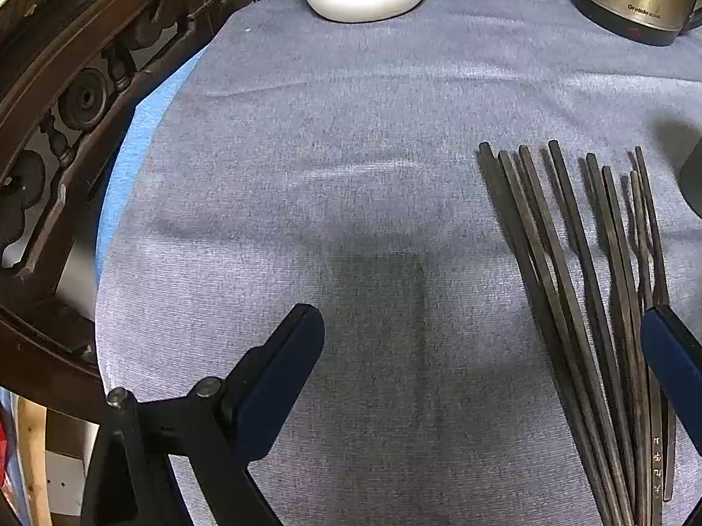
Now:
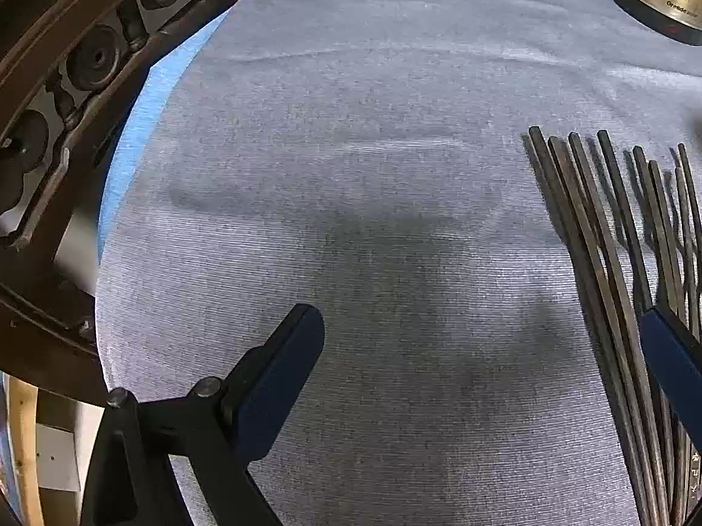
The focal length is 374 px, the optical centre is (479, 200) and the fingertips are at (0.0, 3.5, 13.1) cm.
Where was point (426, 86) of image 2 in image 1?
[385, 111]
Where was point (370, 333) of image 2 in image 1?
[331, 344]
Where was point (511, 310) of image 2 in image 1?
[460, 319]
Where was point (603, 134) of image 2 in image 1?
[553, 144]
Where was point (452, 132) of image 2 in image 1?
[408, 153]
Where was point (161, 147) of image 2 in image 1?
[148, 181]
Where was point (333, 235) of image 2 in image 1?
[298, 256]
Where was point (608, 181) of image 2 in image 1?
[559, 190]
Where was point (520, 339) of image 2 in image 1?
[469, 345]
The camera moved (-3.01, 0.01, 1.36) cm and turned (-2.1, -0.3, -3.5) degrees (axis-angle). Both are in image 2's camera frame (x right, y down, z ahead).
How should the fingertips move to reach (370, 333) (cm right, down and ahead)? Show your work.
Same point in image 1: (331, 344)
Lens distortion: too large to triangulate
Estimated depth ≈ 17.5 cm
Right of the camera ≈ -5.5 cm
Down from the camera ≈ 6.7 cm
From the fingertips = (right, down, depth) - fingertips = (-5.5, 6.7, 17.5) - (0.0, 3.5, 13.1) = (-5.5, 3.2, 4.4) cm
Between the fingers? no
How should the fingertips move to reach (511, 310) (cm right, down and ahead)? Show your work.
Same point in image 1: (460, 319)
Lens distortion: small
Corrected for the turn = (460, 319) rotated by (2.1, 0.3, 3.5) degrees = (455, 303)
Shift in x = 455 - 511 = -56 px
Pixels from centre = 455 - 479 = -24 px
Depth = (focal length × move right - pixels from centre × move ahead) / shift = (374 × (-3.01) - (-24) × 1.36) / (-56) = (-1125.74 - (-32.64)) / (-56) = -1093.1 / (-56) = 19.5 cm
Right of the camera ≈ 1.7 cm
Down from the camera ≈ 6.0 cm
From the fingertips = (right, down, depth) - fingertips = (1.7, 6.0, 19.5) - (0.0, 3.5, 13.1) = (1.7, 2.5, 6.4) cm
Between the fingers? no
